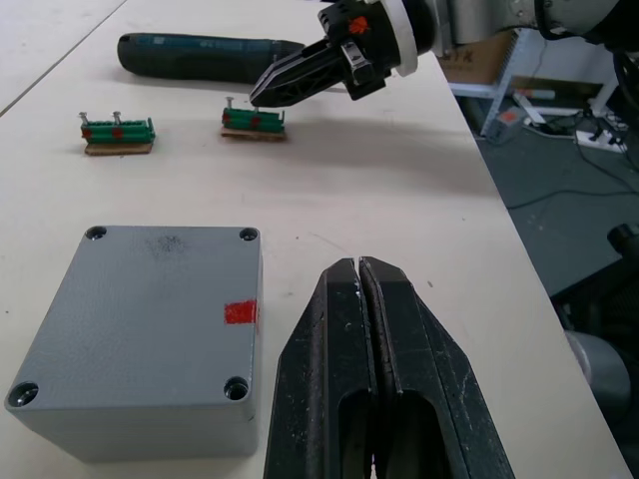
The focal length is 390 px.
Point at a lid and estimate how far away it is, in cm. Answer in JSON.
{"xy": [151, 298], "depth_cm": 13.9}
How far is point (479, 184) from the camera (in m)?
0.296
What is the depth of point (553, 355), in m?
0.200
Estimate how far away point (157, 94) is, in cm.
33.5
